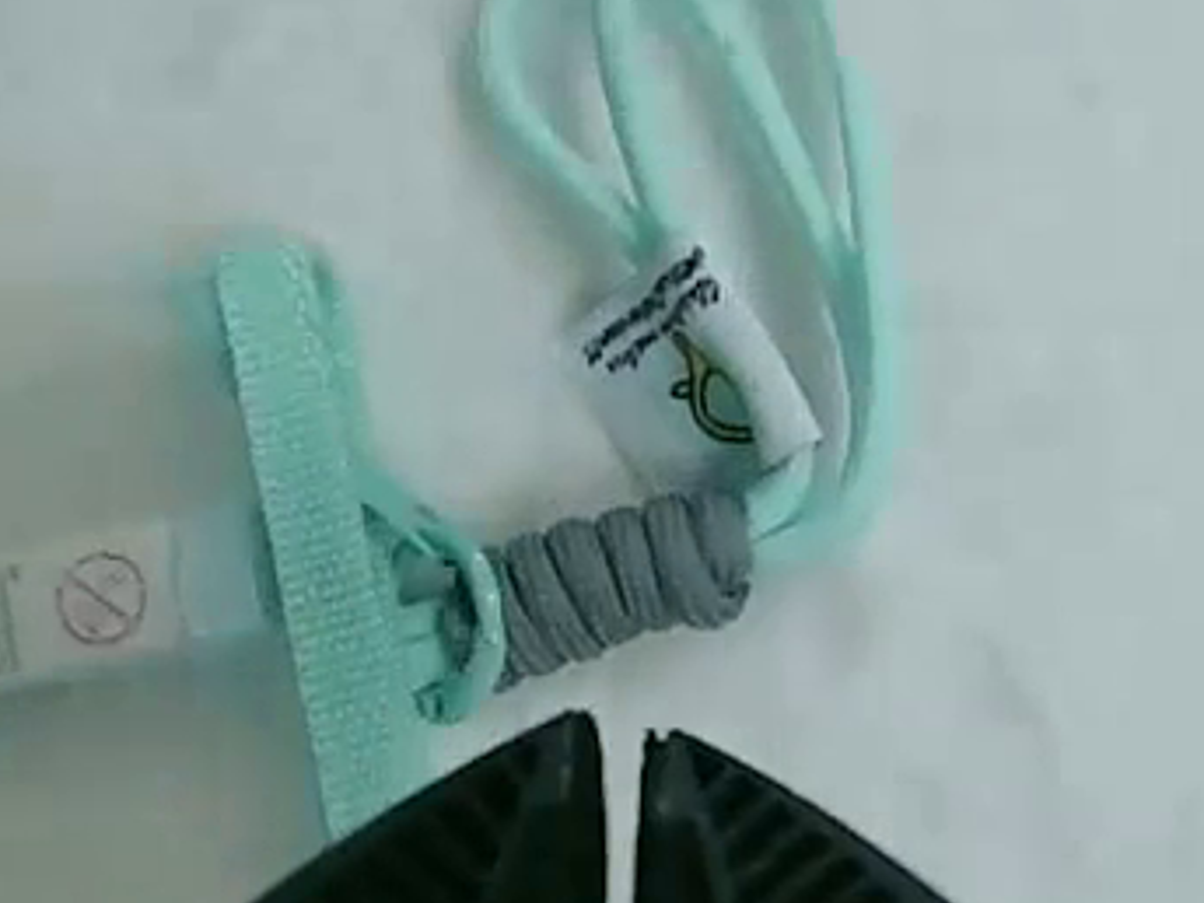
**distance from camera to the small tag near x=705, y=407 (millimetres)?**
212

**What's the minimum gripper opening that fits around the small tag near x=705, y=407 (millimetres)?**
25

